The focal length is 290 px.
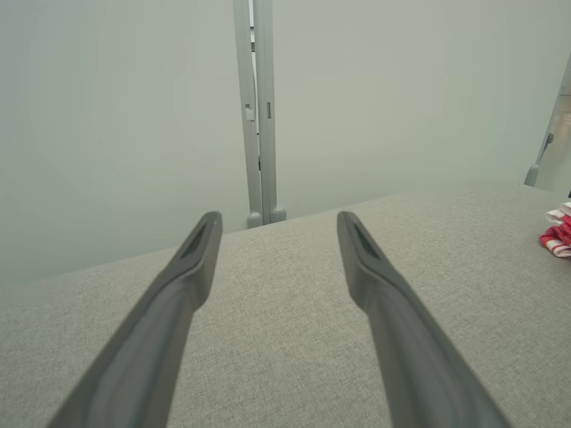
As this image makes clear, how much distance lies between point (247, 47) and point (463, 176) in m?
0.785

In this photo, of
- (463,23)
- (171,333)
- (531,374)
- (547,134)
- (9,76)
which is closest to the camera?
(171,333)

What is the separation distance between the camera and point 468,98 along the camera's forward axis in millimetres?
829

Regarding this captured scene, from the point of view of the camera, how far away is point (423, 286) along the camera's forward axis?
0.969 ft

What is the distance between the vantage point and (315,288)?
29.3 cm

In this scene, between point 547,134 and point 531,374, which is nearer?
point 531,374

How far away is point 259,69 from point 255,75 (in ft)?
0.042

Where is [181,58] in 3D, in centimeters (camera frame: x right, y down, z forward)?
(-19.4, -29.1, 51.8)

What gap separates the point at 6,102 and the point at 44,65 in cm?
9.0

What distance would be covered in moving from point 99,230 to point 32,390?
0.446 m

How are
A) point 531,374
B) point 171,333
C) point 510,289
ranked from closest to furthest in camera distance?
point 171,333 → point 531,374 → point 510,289

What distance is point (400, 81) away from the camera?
0.727 metres

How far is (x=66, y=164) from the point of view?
51.0cm

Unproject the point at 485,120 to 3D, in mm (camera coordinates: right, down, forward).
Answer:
(599, -281, 887)

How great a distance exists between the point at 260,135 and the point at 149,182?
0.261 metres

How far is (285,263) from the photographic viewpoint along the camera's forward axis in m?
0.334

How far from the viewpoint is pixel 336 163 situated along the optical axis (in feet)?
2.497

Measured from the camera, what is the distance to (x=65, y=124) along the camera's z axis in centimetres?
48.3

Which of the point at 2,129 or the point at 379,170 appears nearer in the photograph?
the point at 2,129

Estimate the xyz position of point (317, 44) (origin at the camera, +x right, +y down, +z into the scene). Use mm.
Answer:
(70, -364, 613)

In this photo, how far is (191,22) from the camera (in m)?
0.501

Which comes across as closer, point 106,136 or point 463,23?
point 106,136

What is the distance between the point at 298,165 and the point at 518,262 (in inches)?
19.06
